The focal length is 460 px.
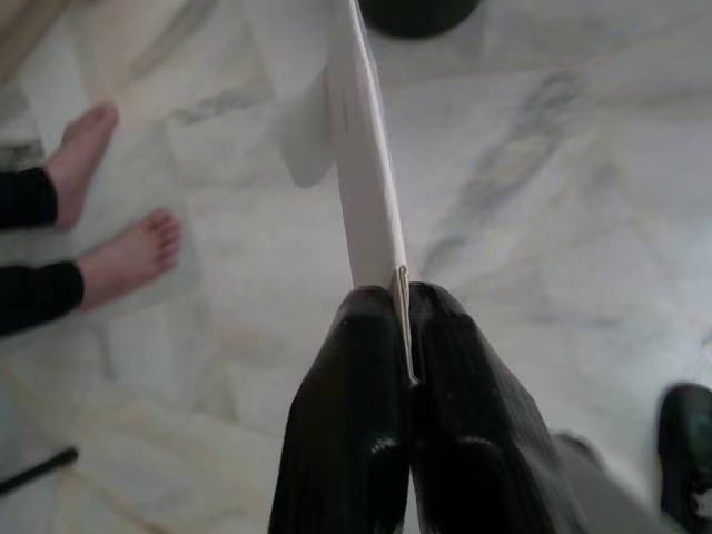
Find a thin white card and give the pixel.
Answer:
(362,179)

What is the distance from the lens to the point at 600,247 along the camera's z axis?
633 millimetres

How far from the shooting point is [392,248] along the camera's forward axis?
92mm

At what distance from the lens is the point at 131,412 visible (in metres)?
0.808

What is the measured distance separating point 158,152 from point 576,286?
2.428 feet

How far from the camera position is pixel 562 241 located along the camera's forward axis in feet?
2.110

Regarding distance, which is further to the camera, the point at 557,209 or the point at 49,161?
the point at 49,161

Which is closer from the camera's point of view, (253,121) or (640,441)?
(640,441)

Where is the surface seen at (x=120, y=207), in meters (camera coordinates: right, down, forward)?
(-0.440, -0.112, 0.830)

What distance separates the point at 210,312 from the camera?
2.548ft

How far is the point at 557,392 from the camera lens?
0.607 m

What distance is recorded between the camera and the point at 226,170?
0.794 metres

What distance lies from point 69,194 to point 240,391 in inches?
18.57

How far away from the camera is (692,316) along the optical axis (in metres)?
0.599

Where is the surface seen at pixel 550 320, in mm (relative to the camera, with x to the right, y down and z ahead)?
(267, 74, 626)

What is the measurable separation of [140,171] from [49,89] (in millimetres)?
269

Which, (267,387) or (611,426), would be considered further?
(267,387)

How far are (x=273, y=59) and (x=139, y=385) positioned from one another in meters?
0.635
